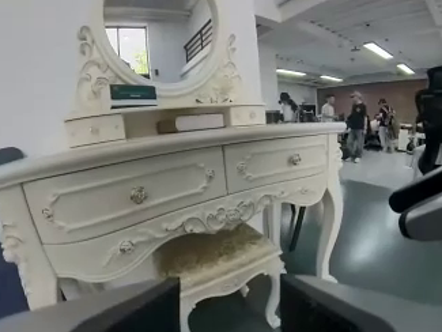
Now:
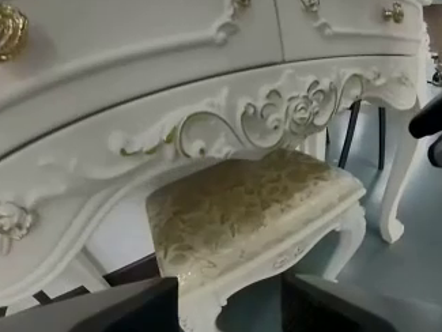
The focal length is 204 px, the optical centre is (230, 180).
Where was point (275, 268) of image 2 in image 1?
[223, 290]
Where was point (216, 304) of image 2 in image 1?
[189, 305]
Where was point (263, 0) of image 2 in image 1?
[220, 172]
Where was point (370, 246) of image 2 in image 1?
hidden
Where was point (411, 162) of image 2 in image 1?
[332, 233]
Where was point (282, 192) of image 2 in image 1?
[230, 249]
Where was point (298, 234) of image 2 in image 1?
[235, 271]
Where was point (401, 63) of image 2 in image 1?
[302, 182]
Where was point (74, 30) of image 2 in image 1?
[156, 191]
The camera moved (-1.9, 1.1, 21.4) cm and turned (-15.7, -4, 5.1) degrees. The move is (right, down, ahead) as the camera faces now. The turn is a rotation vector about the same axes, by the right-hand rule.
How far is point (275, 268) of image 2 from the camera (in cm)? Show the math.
In image 1: (223, 290)
Lens distortion: too large to triangulate
Depth ≈ 20.0 cm
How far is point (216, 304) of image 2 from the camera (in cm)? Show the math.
In image 1: (189, 305)
Lens distortion: too large to triangulate
Depth ≈ 18.0 cm
